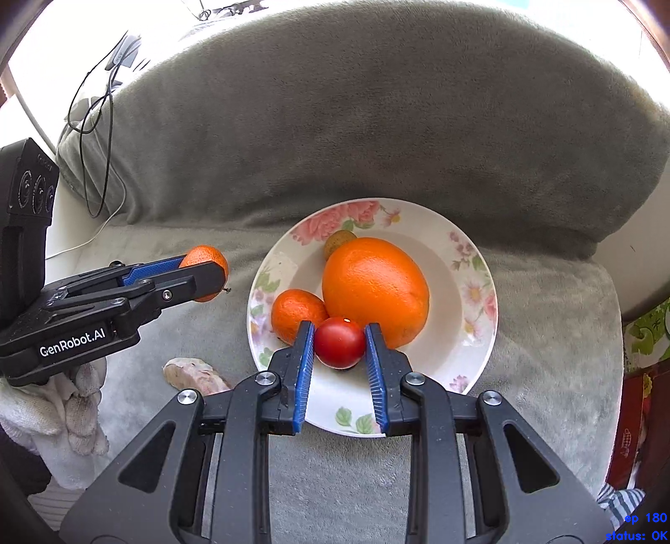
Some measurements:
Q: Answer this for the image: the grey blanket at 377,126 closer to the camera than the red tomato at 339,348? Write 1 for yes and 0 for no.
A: 0
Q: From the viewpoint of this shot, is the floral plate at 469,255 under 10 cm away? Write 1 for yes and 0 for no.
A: 0
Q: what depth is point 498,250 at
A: 20.3 cm
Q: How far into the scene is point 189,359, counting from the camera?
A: 18.5 cm
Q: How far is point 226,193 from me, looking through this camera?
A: 26.1 cm
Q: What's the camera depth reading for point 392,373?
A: 8.3 cm
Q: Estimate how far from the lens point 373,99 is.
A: 14.1 cm
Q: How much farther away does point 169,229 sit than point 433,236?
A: 9.5 cm
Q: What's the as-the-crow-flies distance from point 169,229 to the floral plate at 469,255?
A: 34.2 cm
